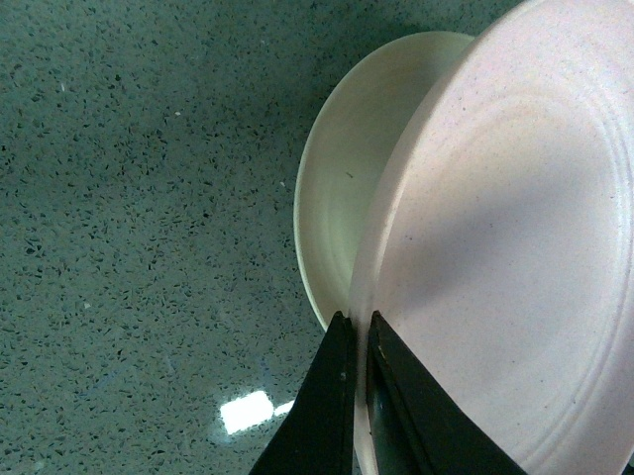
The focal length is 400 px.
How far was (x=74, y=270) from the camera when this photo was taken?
17.8 centimetres

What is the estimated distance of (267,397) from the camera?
215 mm

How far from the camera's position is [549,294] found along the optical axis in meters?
0.17

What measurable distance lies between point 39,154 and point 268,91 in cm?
11.3

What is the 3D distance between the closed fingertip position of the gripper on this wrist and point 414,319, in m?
0.03

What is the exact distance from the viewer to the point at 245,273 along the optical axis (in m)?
0.21

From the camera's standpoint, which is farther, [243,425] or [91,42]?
[243,425]

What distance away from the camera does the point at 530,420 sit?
0.16 meters

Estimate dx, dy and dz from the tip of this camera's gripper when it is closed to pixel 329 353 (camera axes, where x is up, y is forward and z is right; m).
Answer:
(-0.002, -0.020, -0.006)

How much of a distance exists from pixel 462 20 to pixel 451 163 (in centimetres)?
19.6

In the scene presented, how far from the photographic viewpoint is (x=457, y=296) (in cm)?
13.5

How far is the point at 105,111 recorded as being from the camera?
0.18m

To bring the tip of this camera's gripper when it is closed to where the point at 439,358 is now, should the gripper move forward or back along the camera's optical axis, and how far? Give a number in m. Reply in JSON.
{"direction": "forward", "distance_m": 0.030}

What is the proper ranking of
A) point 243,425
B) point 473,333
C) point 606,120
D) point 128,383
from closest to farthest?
1. point 473,333
2. point 606,120
3. point 128,383
4. point 243,425

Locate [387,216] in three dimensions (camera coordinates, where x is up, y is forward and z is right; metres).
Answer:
(0.006, 0.088, 0.016)

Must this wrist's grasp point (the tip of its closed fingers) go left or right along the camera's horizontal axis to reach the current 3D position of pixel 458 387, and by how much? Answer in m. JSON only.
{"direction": "right", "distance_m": 0.041}

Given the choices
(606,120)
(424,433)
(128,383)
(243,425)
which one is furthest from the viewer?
(243,425)

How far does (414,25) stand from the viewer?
25.1 centimetres

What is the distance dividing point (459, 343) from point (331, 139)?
116 mm

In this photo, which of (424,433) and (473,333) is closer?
(424,433)

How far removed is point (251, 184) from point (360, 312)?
134 millimetres

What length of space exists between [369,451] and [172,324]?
0.14 meters

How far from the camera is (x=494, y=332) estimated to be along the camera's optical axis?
5.82 inches

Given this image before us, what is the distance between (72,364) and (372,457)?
0.15 m

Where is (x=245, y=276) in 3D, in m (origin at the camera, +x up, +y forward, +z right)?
(-0.018, 0.209, -0.038)

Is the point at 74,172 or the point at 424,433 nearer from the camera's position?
the point at 424,433

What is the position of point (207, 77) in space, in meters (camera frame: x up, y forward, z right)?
(0.085, 0.201, -0.056)
